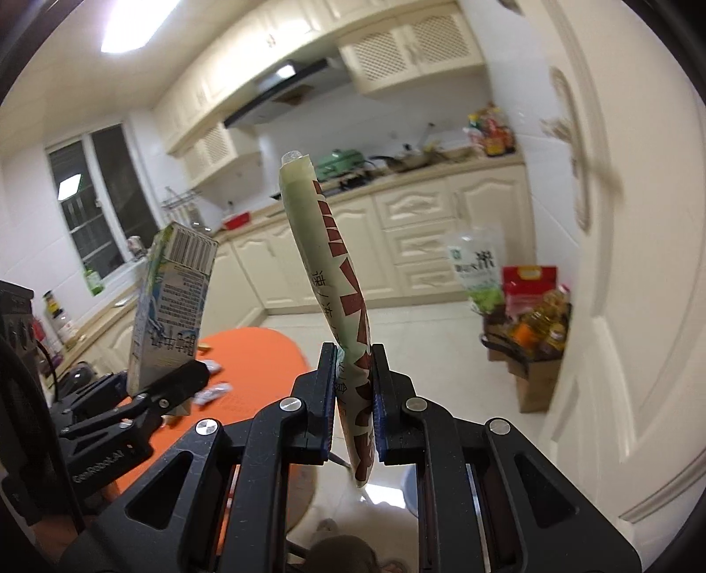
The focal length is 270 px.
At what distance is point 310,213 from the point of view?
0.309ft

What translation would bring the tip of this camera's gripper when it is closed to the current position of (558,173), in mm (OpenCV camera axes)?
(658, -391, 487)

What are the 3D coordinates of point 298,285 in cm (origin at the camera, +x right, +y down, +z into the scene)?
(-37.4, -0.1, 195.8)

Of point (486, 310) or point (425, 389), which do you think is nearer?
point (425, 389)

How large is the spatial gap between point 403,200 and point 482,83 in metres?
1.009

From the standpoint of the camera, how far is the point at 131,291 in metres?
1.623

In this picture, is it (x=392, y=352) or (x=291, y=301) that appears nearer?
(x=392, y=352)

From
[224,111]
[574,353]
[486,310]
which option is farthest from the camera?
[224,111]

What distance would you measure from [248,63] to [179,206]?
56.58 inches

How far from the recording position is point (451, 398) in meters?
1.032

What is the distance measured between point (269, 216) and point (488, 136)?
4.776ft

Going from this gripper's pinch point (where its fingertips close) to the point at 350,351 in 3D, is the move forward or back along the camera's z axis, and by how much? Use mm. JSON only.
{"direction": "back", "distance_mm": 29}

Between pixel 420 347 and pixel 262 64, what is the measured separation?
2027 mm

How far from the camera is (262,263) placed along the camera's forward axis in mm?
1982

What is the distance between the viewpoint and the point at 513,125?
994 millimetres

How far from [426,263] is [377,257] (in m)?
0.287

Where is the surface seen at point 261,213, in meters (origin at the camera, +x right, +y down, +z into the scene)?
(-0.754, -0.617, 2.194)

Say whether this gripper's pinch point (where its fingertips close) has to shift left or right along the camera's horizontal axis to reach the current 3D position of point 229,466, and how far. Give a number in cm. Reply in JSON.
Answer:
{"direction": "left", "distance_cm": 3.7}

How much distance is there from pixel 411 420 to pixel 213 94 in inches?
91.55

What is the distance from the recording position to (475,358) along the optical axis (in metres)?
1.169

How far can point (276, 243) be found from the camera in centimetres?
183.5

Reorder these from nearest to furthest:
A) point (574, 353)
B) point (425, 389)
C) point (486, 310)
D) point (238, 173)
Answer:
point (574, 353) < point (425, 389) < point (486, 310) < point (238, 173)

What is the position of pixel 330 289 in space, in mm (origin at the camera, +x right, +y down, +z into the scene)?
(-7, 1, 97)

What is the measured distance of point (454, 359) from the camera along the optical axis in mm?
1222

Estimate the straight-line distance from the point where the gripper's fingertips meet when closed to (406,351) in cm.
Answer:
133.5

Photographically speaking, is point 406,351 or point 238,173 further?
point 238,173

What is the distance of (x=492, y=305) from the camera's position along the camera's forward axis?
4.240 ft
